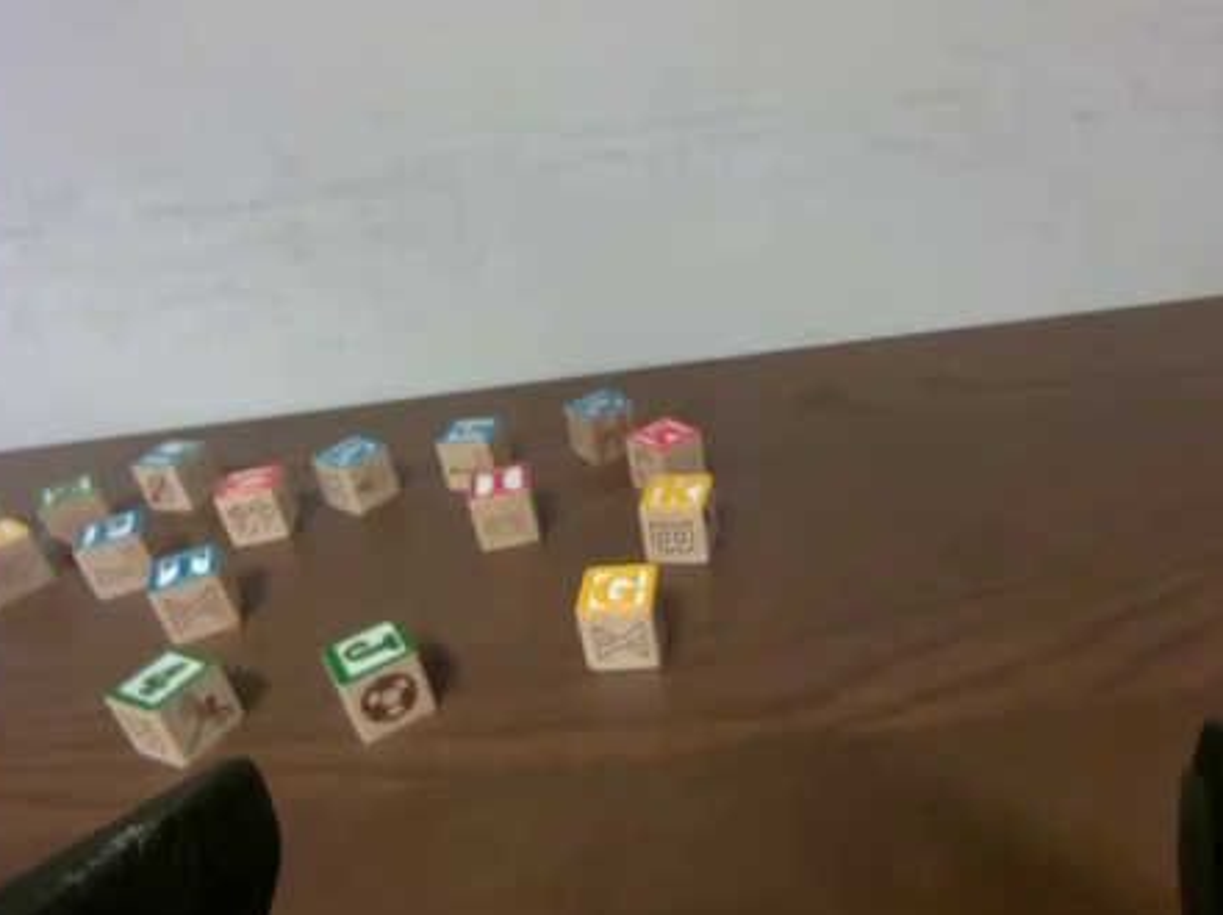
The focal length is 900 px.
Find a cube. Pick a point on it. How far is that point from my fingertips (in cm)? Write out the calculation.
Where the fingertips would meet: at (704, 825), depth: about 9.5 cm
Cube: at (176, 708), depth: about 33.1 cm
Forward = object depth - fingertip depth = 33.1 - 9.5 = 23.6 cm
Right of the fingertips: about -19.7 cm
Down from the fingertips: about 4.4 cm
Straight-line distance = sqrt(forward^2 + right^2 + down^2) = sqrt(23.6^2 + (-19.7)^2 + 4.4^2) = 31.1 cm
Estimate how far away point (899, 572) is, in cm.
39.7
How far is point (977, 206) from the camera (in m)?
0.580
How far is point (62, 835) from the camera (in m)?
0.318
